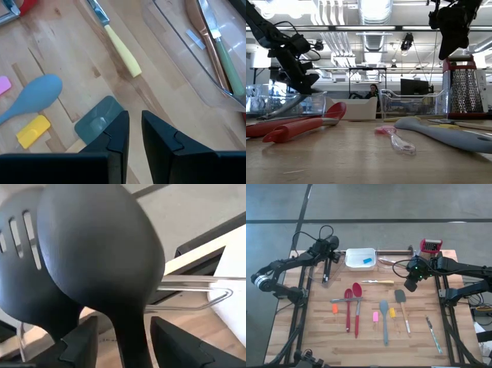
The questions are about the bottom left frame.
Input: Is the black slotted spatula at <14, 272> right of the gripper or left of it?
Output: left
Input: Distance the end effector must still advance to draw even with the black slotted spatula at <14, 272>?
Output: about 0.010 meters
